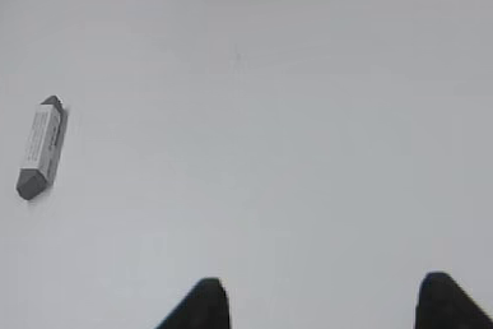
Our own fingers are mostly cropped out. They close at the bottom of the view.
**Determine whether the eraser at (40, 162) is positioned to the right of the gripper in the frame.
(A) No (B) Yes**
(A)

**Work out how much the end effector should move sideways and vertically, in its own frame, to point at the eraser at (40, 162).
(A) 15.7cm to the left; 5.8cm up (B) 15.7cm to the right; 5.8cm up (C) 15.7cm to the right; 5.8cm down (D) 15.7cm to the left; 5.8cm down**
(D)

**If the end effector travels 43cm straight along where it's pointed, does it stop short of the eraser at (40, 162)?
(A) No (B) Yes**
(A)

